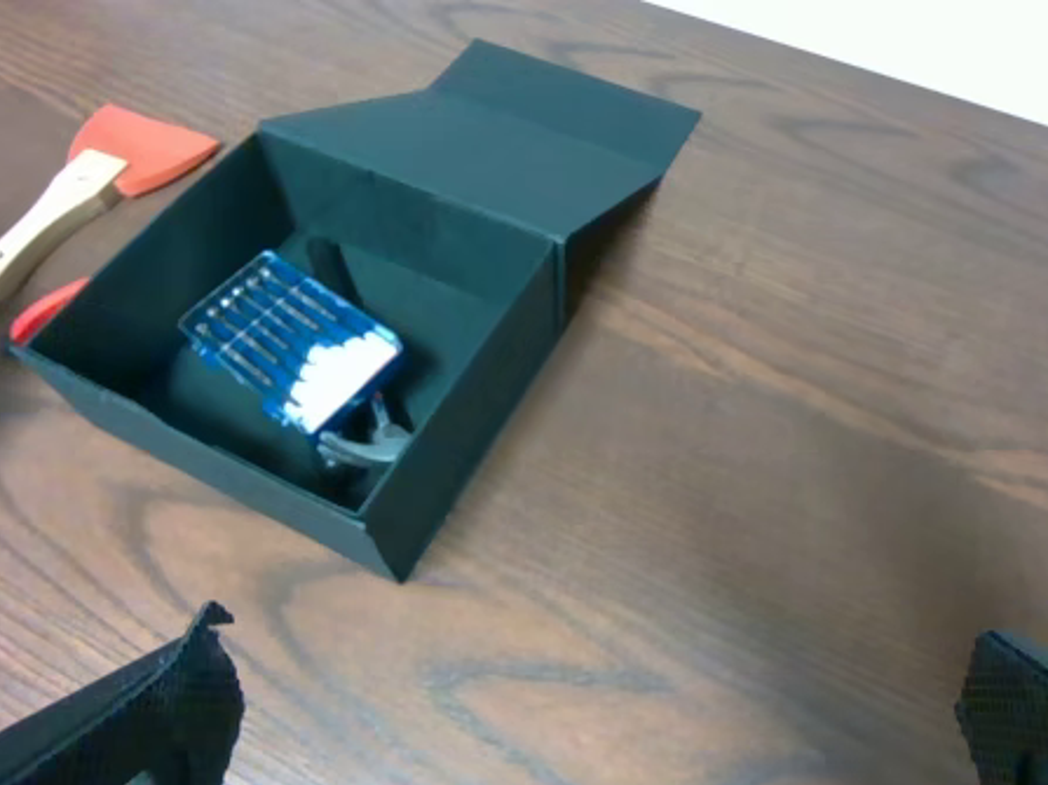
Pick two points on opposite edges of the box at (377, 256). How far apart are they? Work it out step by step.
True size ≈ 21.6 cm
Endpoints: (224, 160), (543, 362)
Size in the image = √((543 - 224)² + (362 - 160)²) = 378 px
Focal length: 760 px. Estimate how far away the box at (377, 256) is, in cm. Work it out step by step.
Distance from the camera = focal length · true size / size in the image = 760 · 21.6 / 378 = 43.4 cm
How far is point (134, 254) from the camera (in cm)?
39.5
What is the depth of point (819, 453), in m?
0.434
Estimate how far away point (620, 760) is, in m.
0.346
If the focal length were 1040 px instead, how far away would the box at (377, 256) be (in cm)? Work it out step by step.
Distance from the camera = focal length · true size / size in the image = 1040 · 21.6 / 378 = 59.4 cm
